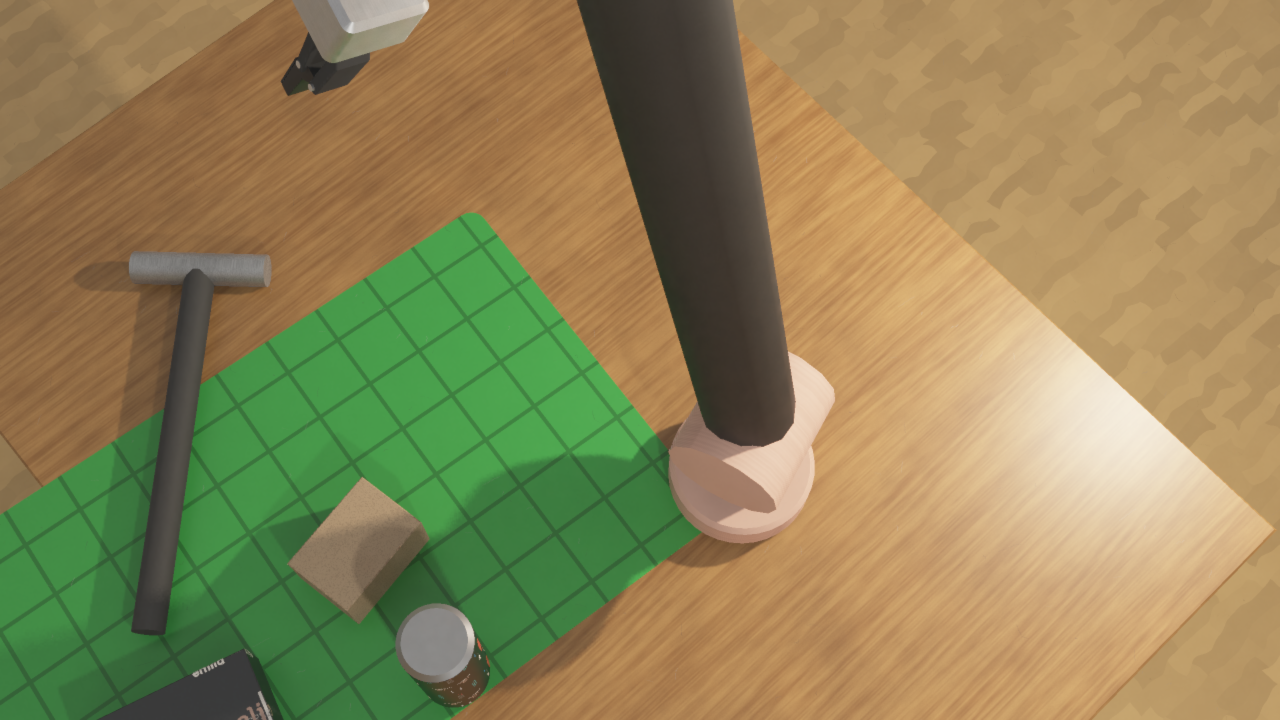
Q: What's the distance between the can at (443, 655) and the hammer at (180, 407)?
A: roughly 0.331 m
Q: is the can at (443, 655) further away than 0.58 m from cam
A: yep
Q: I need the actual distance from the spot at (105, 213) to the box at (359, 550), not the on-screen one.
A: roughly 0.395 m
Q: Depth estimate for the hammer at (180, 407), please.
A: roughly 1.135 m
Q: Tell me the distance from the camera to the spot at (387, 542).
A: roughly 1.069 m
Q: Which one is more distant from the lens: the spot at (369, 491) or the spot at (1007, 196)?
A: the spot at (1007, 196)
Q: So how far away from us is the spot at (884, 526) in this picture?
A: roughly 1.134 m
